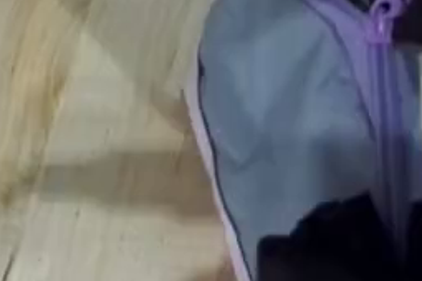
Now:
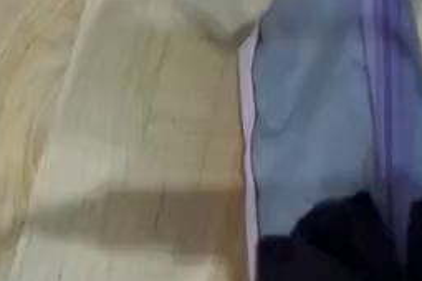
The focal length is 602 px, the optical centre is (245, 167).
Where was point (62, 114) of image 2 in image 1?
[85, 47]
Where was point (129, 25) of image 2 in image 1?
out of view
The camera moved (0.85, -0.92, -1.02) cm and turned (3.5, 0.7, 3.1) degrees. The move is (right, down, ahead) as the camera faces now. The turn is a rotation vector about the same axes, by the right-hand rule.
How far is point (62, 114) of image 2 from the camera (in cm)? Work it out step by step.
Match in image 1: (85, 47)
Lens distortion: small
With the camera's turn undone = (85, 47) rotated by (-3.5, -0.7, -3.1) degrees = (73, 93)
Parallax in y = 93 − 114 = -21 px
Pixels from centre = 93 − 167 = -74 px
Depth = (focal length × move down − pixels from centre × move ahead) / parallax = (602 × (-0.92) − (-74) × (-1.02)) / (-21) = (-553.84 − 75.48) / (-21) = -629.32 / (-21) = 30.0 cm
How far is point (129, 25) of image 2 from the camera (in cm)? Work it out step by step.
Match in image 1: out of view, so can't triangulate
Depth by eye ≈ 30.9 cm
